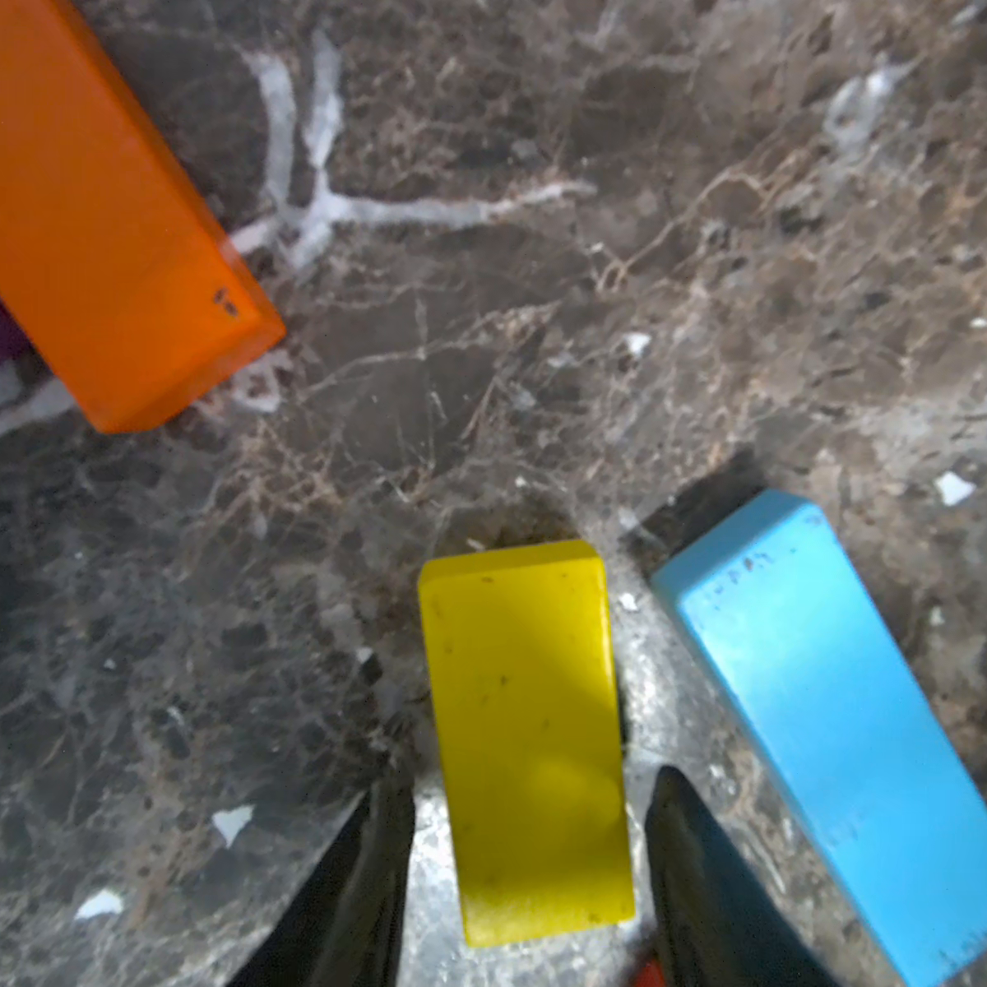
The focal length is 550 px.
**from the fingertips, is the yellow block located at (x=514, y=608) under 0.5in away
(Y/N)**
N

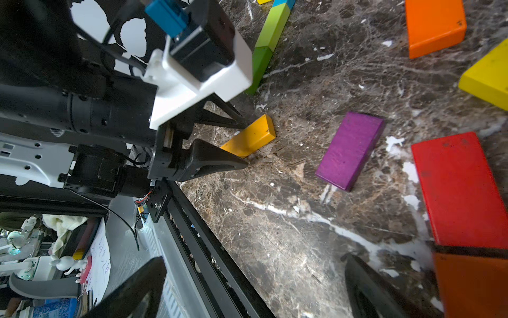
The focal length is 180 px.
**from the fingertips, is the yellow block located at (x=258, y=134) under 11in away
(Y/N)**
Y

